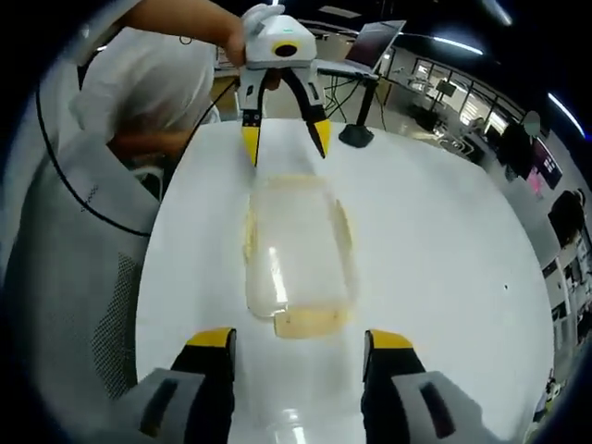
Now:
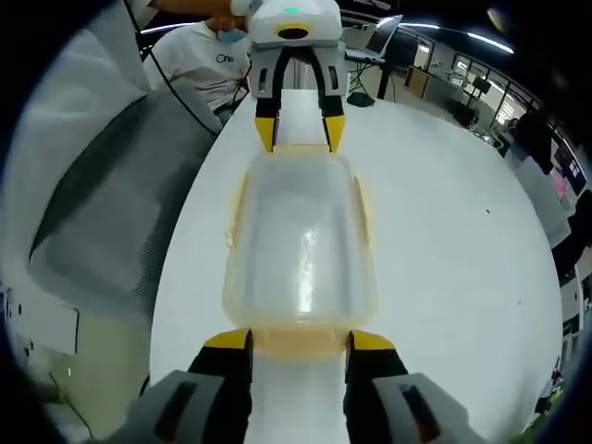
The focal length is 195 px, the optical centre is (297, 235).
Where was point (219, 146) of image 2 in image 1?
[153, 270]
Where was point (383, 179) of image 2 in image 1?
[424, 312]
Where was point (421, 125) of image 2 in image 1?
[428, 167]
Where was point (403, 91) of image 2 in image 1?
hidden
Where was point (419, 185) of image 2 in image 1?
[457, 296]
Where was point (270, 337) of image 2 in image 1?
moved
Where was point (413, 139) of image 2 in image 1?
[432, 201]
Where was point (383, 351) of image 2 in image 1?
on the gripper
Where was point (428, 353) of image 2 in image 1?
out of view
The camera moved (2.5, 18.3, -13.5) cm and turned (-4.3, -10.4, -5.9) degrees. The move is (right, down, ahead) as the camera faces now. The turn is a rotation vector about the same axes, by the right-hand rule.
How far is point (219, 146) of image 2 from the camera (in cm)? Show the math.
Same point in image 1: (153, 270)
Lens distortion: too large to triangulate
Depth ≈ 33.1 cm
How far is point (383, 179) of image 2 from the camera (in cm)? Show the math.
Same point in image 1: (424, 312)
Lens distortion: too large to triangulate
Depth ≈ 28.9 cm
